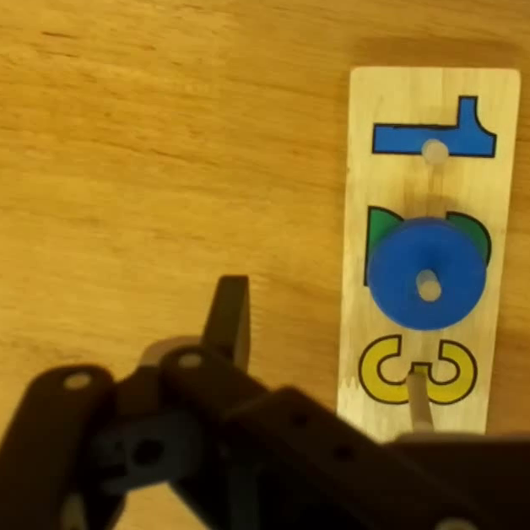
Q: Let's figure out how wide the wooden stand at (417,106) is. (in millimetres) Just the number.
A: 54
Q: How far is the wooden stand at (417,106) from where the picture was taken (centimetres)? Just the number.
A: 19.9
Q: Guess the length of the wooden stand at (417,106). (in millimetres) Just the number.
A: 103
